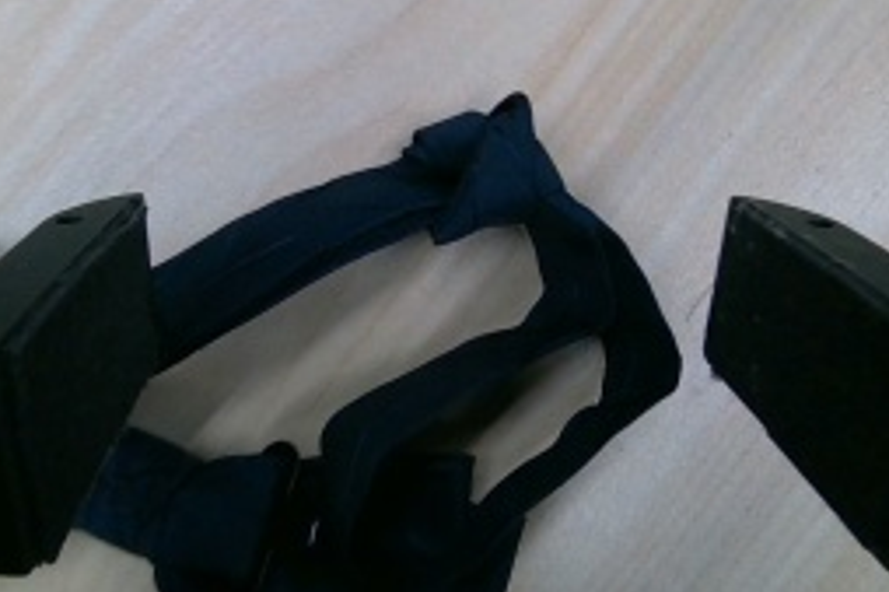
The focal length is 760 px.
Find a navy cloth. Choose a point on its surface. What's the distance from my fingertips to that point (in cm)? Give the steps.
Where the fingertips would meet: pixel (453, 255), depth ≈ 11.2 cm
Navy cloth: pixel (330, 555), depth ≈ 11.7 cm
Ahead = object depth - fingertip depth = 11.7 - 11.2 = 0.5 cm
Right of the fingertips ≈ -1.8 cm
Down from the fingertips ≈ 4.6 cm
Distance = √(ahead² + right² + down²) = √(0.5² + (-1.8)² + 4.6²) = 5.0 cm
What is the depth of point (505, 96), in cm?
13.4
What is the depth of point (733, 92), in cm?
13.6
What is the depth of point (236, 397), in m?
0.13
